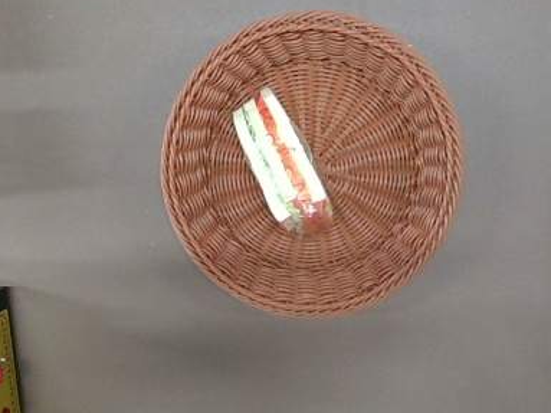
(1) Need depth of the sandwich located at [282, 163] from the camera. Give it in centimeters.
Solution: About 49.4cm.
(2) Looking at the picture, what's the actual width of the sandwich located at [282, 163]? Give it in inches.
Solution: About 2.1in.
